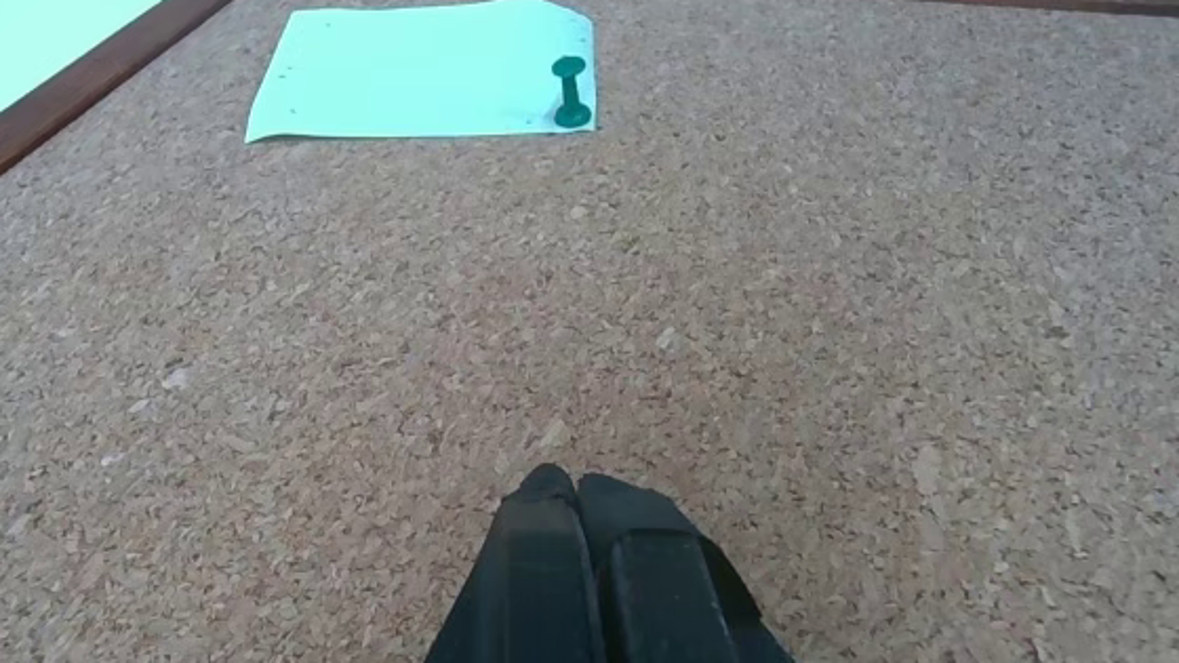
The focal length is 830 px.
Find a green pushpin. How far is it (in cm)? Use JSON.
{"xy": [571, 93], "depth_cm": 17.6}
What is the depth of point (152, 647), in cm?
10.4
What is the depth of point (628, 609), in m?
0.07
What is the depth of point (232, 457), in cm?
12.4
